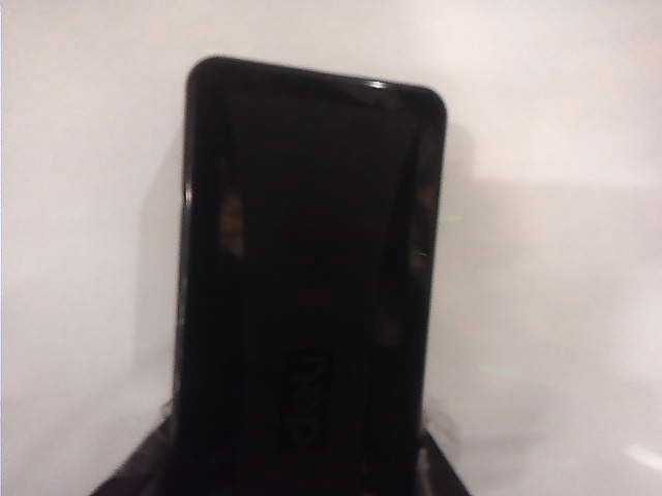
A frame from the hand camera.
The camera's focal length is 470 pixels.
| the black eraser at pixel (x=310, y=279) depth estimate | 9.1 centimeters |
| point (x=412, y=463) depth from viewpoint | 9.5 centimeters |
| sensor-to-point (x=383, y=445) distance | 9.4 centimeters |
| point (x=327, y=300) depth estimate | 9.2 centimeters |
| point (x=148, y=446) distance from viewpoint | 8.4 centimeters |
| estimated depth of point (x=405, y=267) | 9.2 centimeters |
